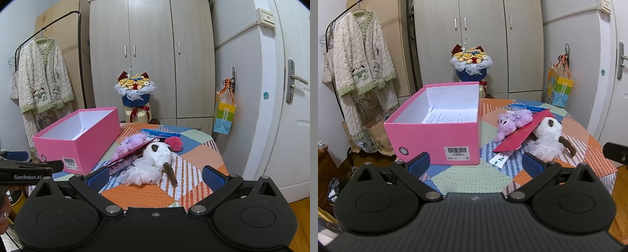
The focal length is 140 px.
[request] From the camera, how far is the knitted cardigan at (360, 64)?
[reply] 0.694 m
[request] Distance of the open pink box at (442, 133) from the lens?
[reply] 0.264 m
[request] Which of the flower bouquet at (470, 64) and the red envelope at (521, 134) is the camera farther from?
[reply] the flower bouquet
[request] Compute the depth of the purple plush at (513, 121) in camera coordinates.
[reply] 0.367 m
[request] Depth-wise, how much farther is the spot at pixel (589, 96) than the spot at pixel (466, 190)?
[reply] 0.369 m
